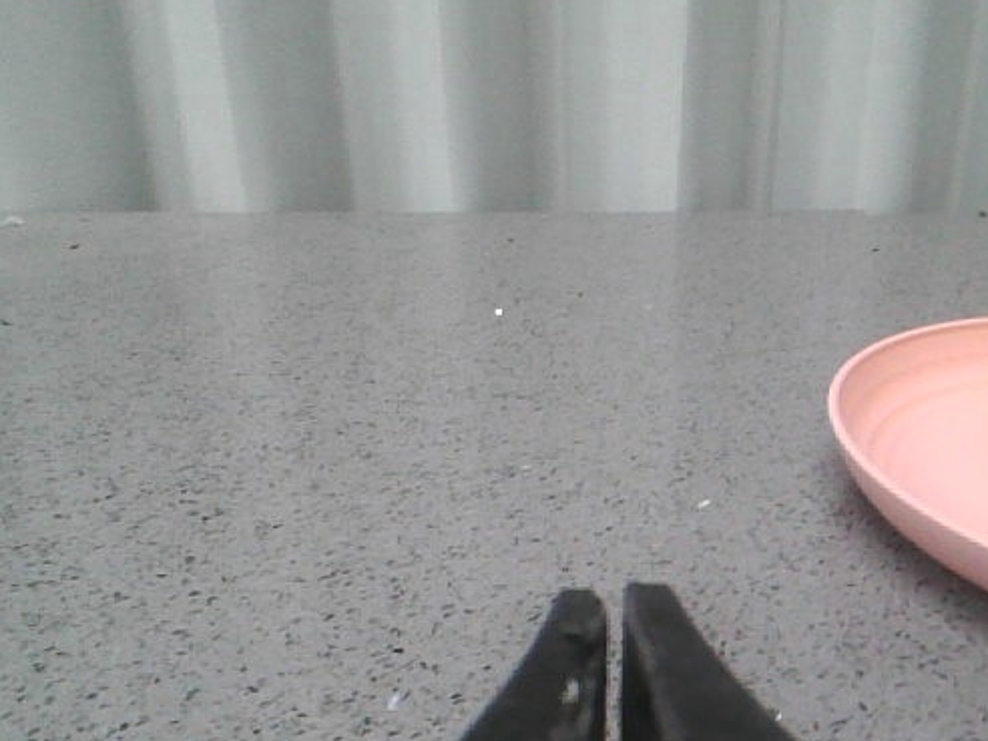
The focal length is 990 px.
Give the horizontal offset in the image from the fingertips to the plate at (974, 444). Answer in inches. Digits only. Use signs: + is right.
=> 5.1
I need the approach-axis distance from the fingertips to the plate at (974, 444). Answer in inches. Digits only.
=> 8.5
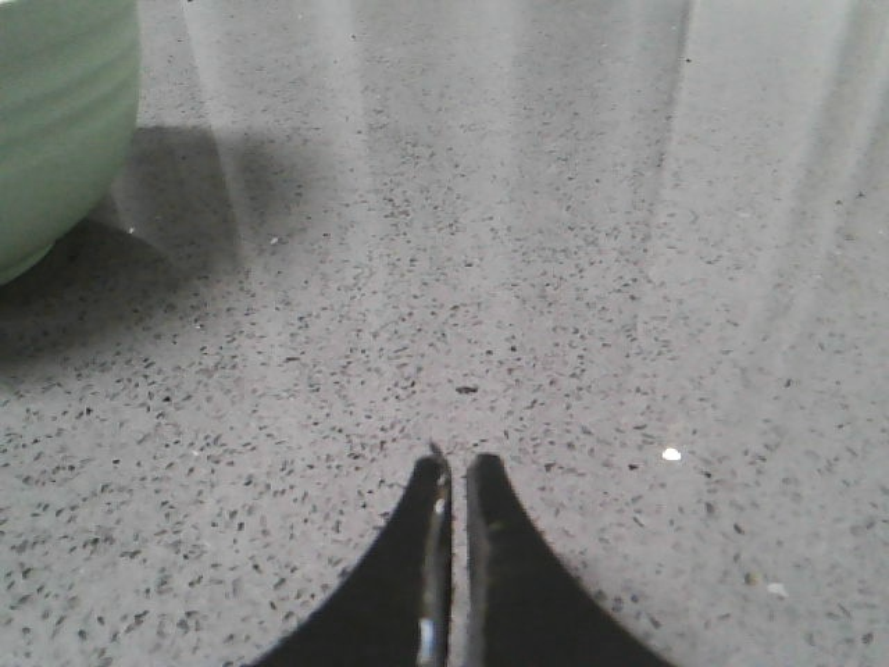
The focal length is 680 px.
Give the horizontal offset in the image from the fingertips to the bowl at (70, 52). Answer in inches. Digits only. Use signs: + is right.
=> -4.1
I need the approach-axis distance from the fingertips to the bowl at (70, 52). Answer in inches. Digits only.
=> 4.2
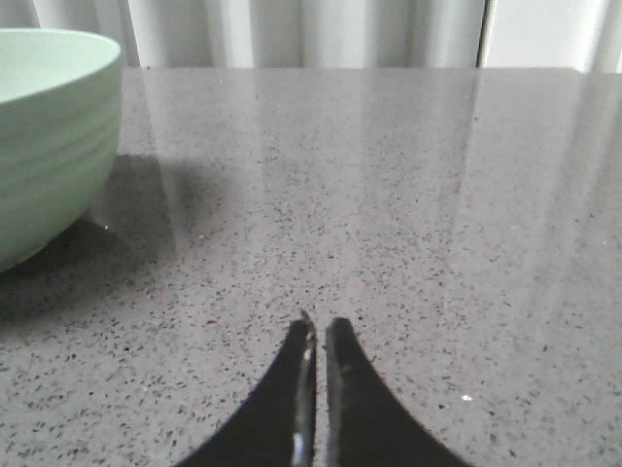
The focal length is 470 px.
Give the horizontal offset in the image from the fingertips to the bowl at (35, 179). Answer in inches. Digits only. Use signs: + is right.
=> -4.5
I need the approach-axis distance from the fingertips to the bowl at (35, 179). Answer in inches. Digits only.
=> 3.8
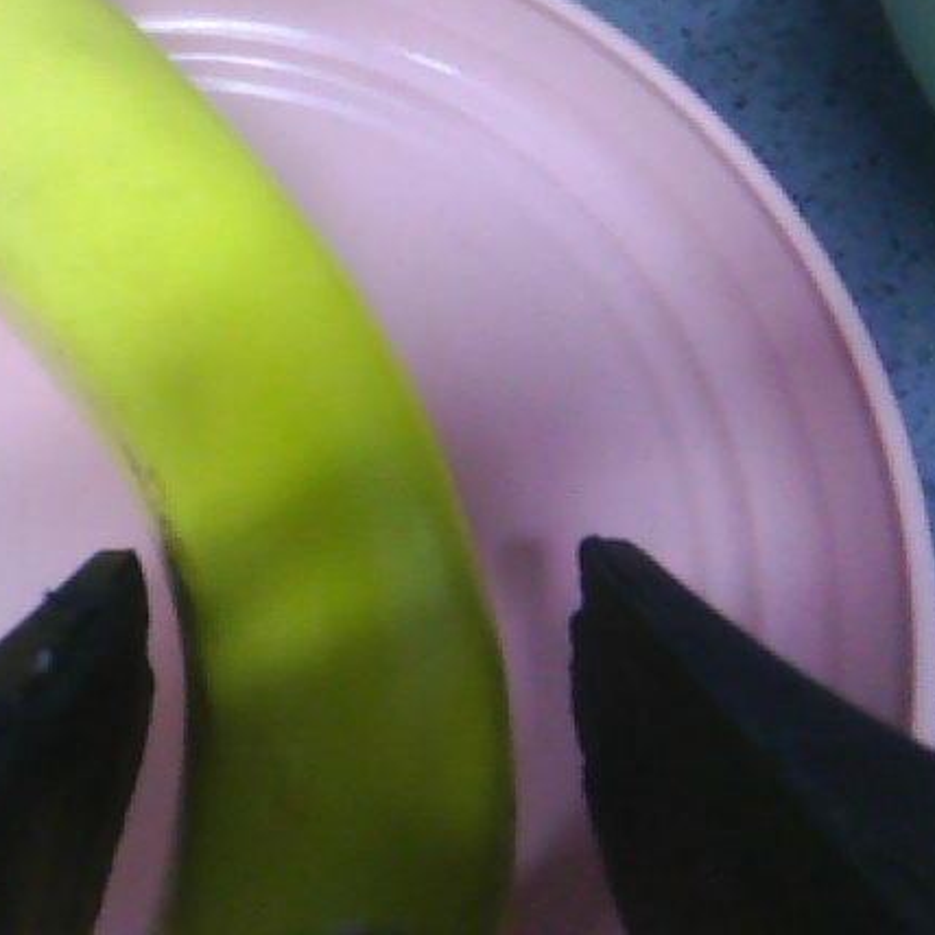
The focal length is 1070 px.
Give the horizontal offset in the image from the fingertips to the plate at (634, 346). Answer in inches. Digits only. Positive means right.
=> 1.7
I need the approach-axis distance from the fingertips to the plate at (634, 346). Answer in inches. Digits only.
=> 2.0
